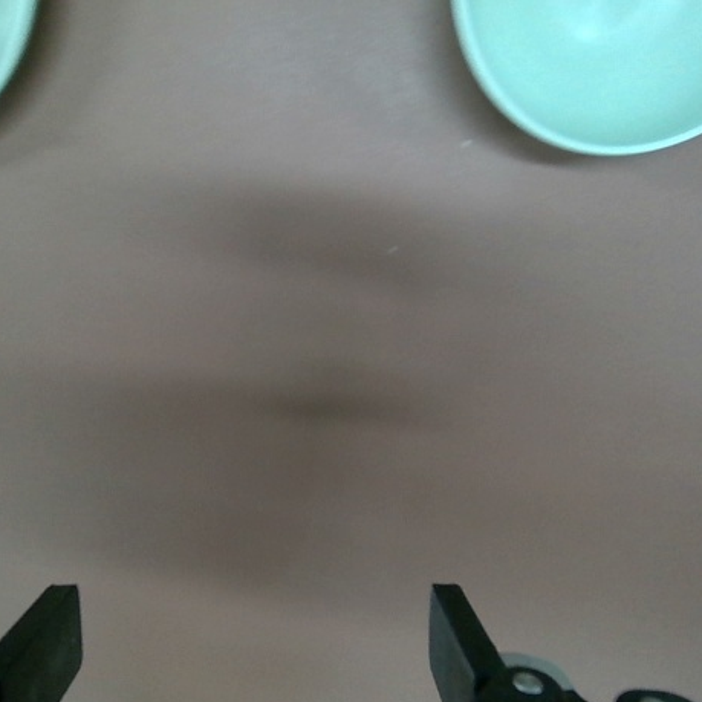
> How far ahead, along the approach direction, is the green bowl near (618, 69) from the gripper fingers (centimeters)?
10.6 cm
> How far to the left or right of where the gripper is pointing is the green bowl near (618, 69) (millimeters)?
Right 150 mm
